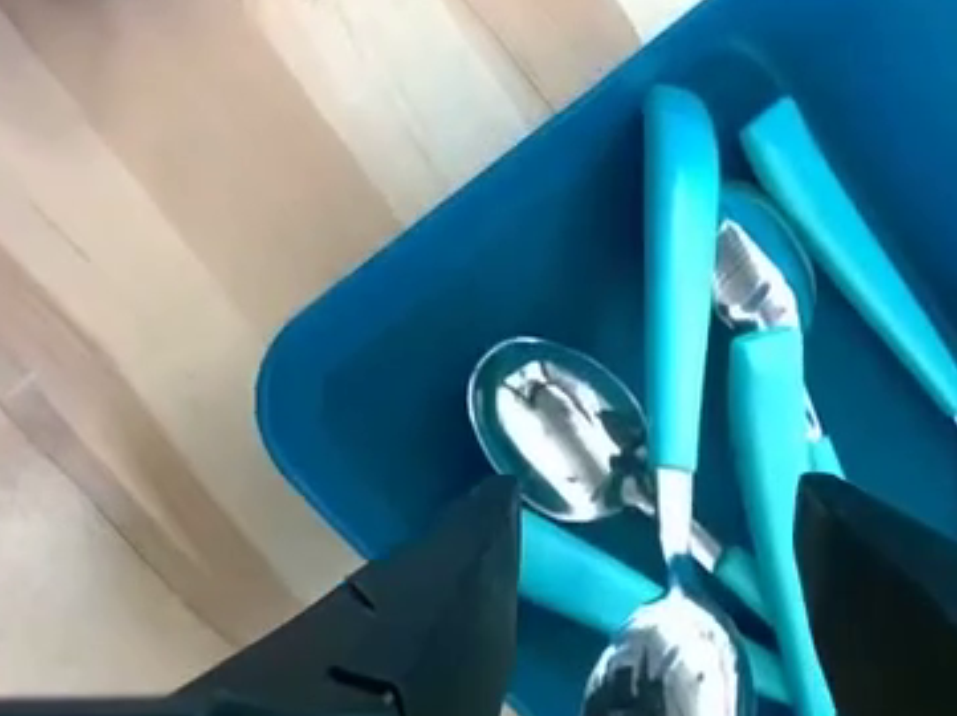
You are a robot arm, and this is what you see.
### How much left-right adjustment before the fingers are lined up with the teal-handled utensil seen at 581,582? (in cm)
left: 1.5 cm

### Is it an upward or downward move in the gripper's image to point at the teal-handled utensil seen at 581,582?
down

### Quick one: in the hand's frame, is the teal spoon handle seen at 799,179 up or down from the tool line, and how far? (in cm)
up: 2.3 cm

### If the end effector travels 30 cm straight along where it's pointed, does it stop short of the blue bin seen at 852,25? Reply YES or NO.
NO

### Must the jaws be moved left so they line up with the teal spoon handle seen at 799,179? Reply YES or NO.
NO

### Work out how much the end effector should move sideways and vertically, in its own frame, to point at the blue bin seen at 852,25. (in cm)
right: 5.7 cm, up: 6.2 cm

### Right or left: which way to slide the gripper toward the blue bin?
right

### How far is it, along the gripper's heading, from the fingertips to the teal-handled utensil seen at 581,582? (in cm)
8.9 cm

